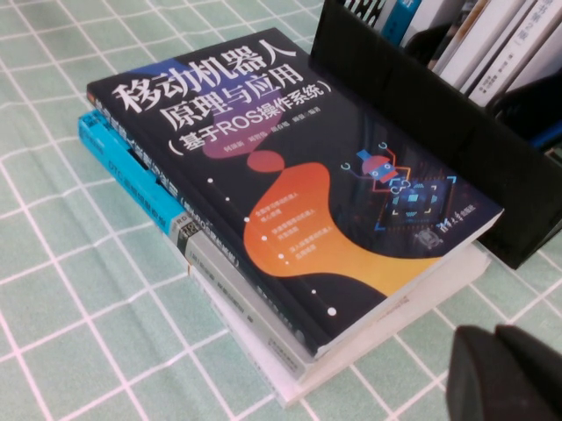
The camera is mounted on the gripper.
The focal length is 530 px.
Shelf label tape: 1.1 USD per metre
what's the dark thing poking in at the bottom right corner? It looks like part of the robot's own gripper, dark and out of focus.
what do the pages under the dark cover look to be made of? Paper
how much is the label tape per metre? The label tape costs 1.1 USD per metre.
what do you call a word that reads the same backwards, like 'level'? A palindrome
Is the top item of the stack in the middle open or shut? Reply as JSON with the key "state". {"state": "shut"}
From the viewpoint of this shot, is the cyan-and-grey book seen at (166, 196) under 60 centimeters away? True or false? True.
